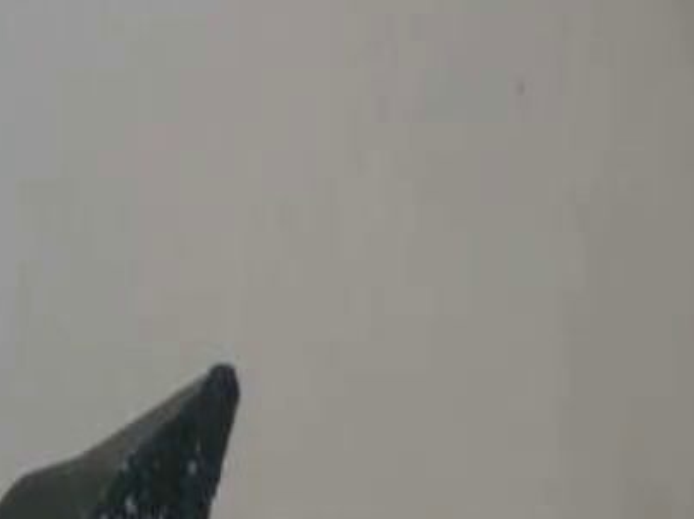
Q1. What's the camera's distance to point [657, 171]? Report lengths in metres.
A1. 0.416

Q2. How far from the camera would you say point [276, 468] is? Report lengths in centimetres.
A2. 50.7

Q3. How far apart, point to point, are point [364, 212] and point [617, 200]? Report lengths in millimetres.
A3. 135

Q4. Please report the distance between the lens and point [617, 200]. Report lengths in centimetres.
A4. 42.4

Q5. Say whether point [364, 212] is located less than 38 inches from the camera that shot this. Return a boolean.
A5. True

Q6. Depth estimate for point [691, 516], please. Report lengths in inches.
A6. 18.5

